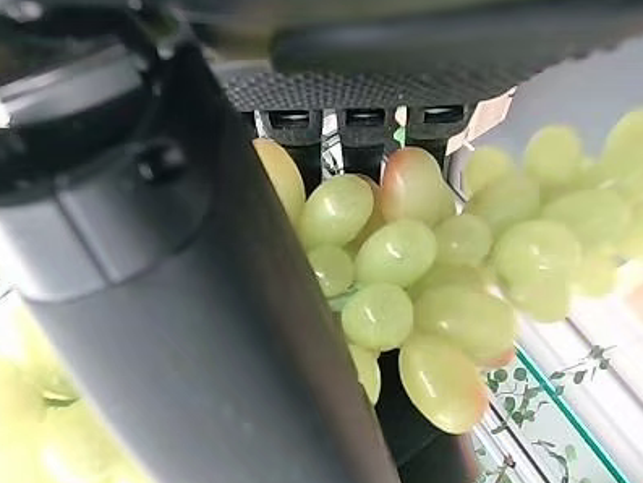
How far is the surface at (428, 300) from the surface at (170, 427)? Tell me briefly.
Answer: Roughly 7.9 cm.
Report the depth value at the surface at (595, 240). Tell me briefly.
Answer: Close to 14.4 cm.
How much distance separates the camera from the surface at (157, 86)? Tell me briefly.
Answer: Depth: 5.8 cm.
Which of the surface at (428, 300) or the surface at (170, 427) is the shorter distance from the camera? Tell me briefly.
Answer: The surface at (170, 427), by the look of it.
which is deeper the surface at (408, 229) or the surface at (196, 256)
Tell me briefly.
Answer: It's the surface at (408, 229).
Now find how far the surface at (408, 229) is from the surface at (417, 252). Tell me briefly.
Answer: It comes to 0.7 cm.
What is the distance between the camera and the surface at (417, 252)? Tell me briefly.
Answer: 12.6 cm from the camera.
